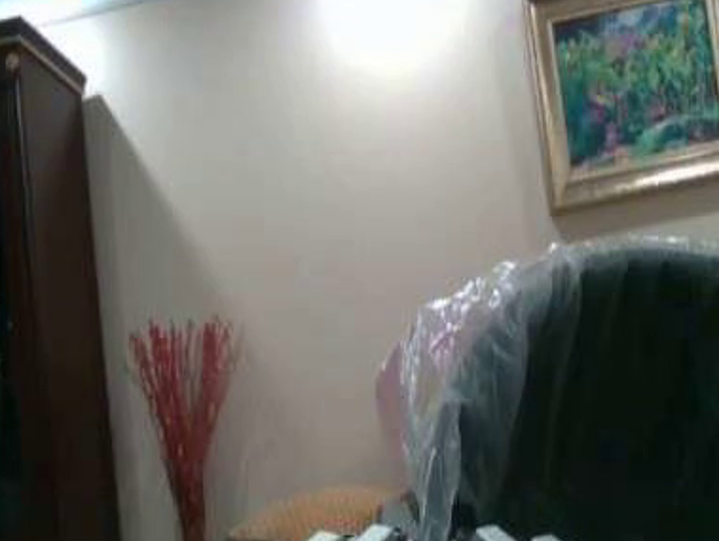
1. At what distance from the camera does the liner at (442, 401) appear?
0.21m
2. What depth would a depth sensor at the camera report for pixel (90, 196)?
2.50m
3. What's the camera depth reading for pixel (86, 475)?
2.17m
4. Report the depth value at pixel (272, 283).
2.39m
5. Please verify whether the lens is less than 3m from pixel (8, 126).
Yes
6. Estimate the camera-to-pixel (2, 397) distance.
2.02m
